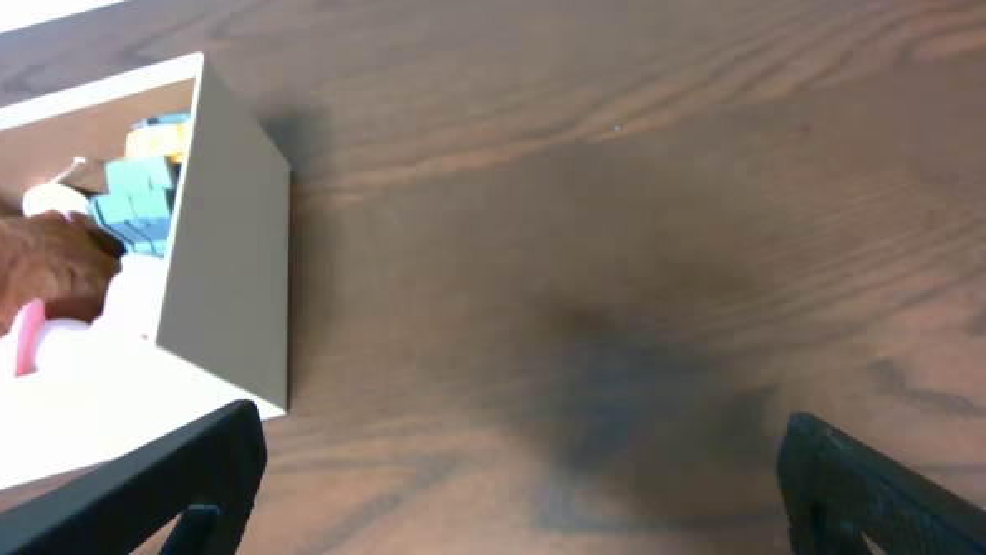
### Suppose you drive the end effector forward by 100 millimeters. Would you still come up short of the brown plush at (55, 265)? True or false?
True

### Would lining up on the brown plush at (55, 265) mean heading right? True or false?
False

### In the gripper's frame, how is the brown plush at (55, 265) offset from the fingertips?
Left: 241 millimeters; down: 49 millimeters; forward: 176 millimeters

